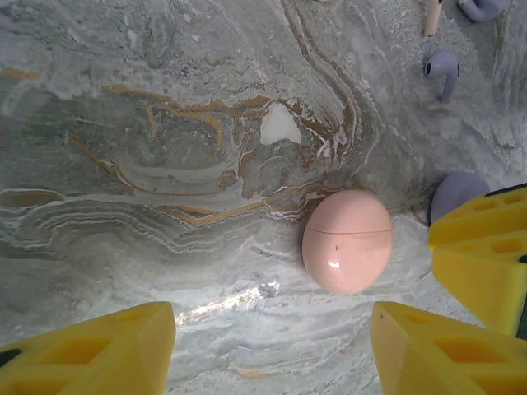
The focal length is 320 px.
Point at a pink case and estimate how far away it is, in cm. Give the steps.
Pixel: (347, 240)
Edges: (347, 190), (347, 293)
Apparent size = 293 - 190 = 103 px
Actual size ≈ 4.7 cm
Depth = focal length × actual size / apparent size = 320 × 4.7 / 103 = 14.6 cm
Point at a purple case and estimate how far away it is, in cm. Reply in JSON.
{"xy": [456, 197], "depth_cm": 19.4}
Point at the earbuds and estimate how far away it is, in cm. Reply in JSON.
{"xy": [445, 72], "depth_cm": 18.3}
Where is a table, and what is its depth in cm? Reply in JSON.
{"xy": [123, 123], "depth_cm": 10.8}
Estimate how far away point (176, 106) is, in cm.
11.6
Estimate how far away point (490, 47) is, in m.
0.223
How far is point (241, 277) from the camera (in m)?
0.139
